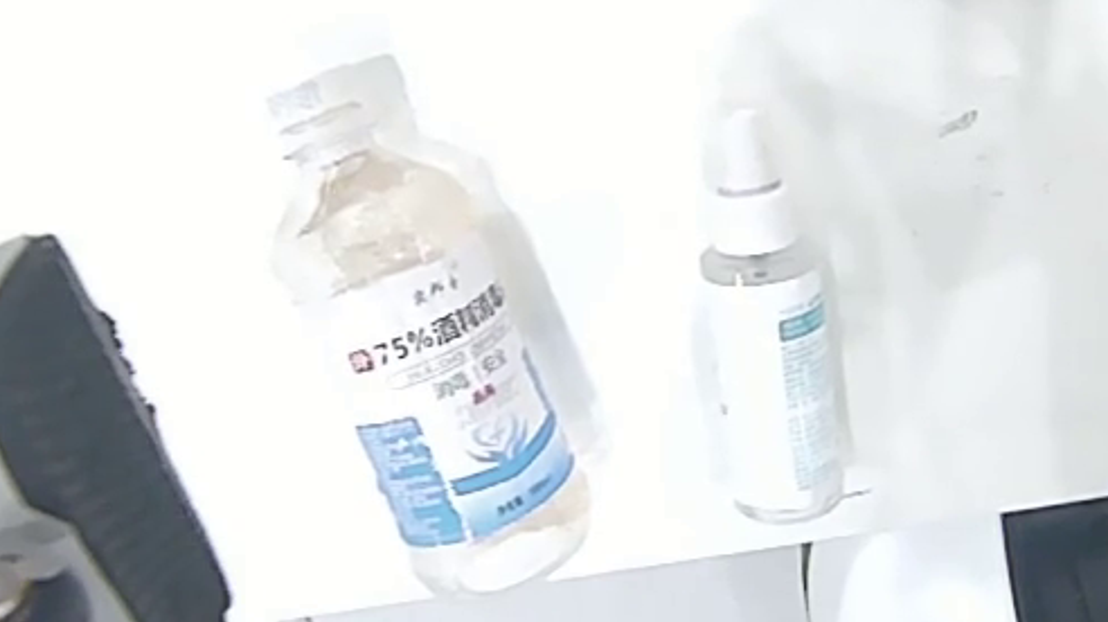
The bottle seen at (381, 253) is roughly 2.3 in across.
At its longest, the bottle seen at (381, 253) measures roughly 6.8 in.
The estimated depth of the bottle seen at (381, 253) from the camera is 13.1 in.
